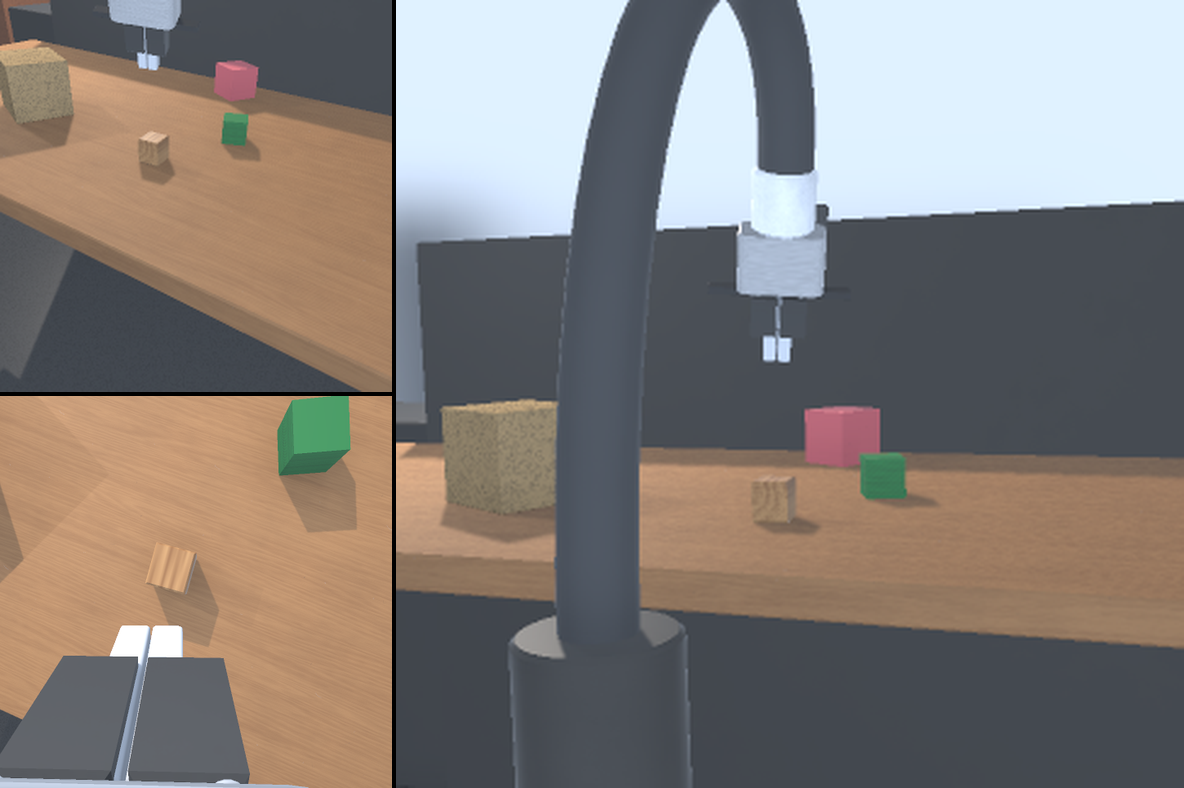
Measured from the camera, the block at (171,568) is 0.206 m away.
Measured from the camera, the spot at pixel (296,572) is 0.241 m away.
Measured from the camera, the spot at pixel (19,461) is 0.242 m away.
